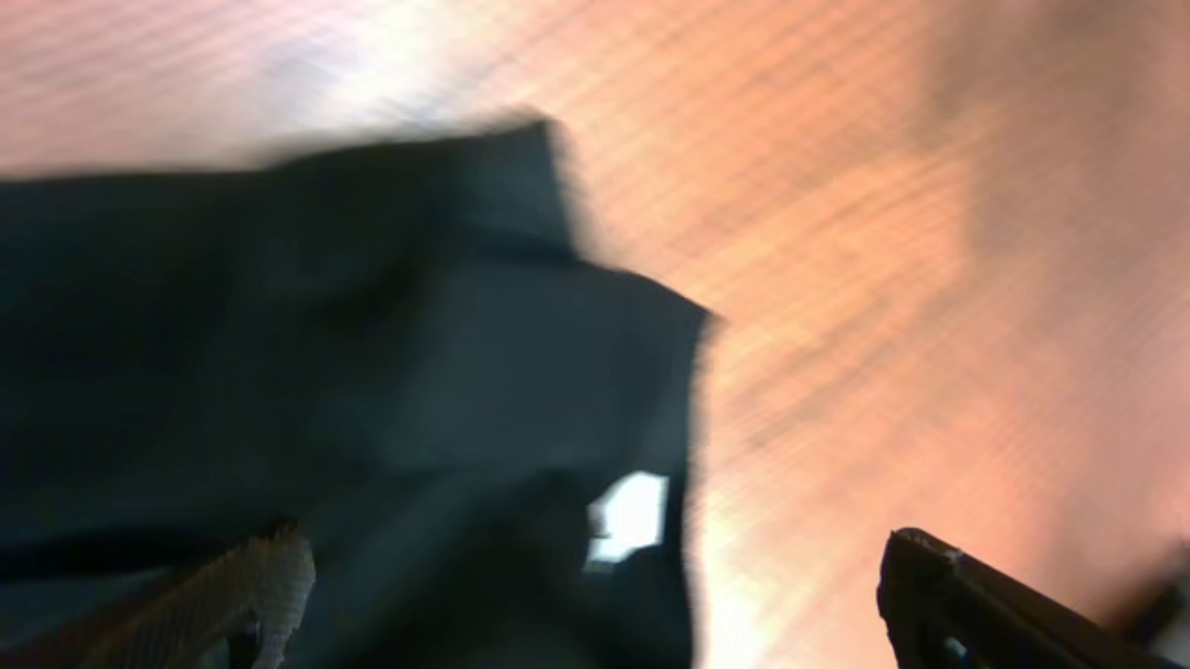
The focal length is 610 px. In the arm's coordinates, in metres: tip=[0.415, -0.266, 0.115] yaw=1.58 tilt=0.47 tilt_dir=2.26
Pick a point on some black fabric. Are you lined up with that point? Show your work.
Black fabric: pixel (324, 344)
Going straight down, the gripper lands at: (463, 379)
Offset right in the image: about -0.043 m
Offset up in the image: about 0.014 m
Image right, in the arm's axes = (cos(yaw), sin(yaw)) = (cos(1.58), sin(1.58)) = (-0.009, 1.000)
Image up, in the arm's axes = (-sin(yaw), cos(yaw)) = (-1.000, -0.009)
Move = offset right * image right + offset up * image up = -0.043 * (-0.009, 1.000) + 0.014 * (-1.000, -0.009) = (-0.014, -0.043) m
New position = tip + move = (0.415, -0.266) + (-0.014, -0.043) = (0.401, -0.309) m
Length of the move = sqrt((-0.014)^2 + (-0.043)^2) = 0.045 m
Lined up (within 0.02 m)? 0.045 >= 0.02, so no
